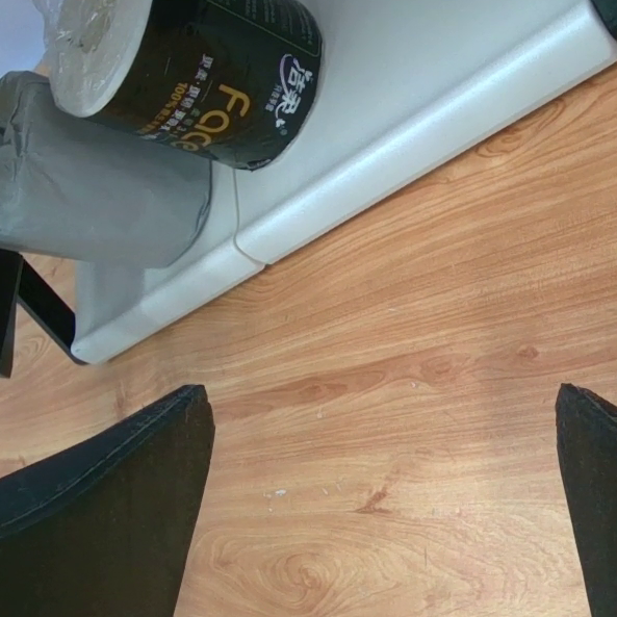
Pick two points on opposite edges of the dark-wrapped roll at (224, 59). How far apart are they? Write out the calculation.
Real size ≈ 12.5 cm
Edge pixels: (62, 8), (316, 89)
Size in pixels = √((316 - 62)² + (89 - 8)²) = 267 px
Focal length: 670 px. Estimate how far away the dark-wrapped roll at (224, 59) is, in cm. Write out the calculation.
Distance from the camera = focal length · real size / size in pixels = 670 · 12.5 / 267 = 31.4 cm
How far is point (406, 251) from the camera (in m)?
0.34
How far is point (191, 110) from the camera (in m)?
0.33
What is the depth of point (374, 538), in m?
0.33
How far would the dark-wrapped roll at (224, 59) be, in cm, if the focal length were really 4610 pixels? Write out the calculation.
Distance from the camera = focal length · real size / size in pixels = 4610 · 12.5 / 267 = 215.8 cm
